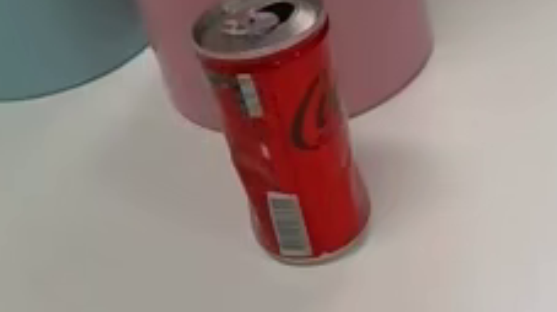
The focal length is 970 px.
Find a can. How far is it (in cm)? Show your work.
Location: (285, 124)
Edges: (226, 139), (344, 113)
Size in the image = sqrt((344 - 226)^2 + (139 - 113)^2) = 121 px
Physical size: about 4.6 cm
Distance from the camera = focal length * physical size / size in the image = 970 * 4.6 / 121 = 36.9 cm
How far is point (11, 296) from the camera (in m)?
0.420
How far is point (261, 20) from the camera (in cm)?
36.5
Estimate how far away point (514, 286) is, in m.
0.355
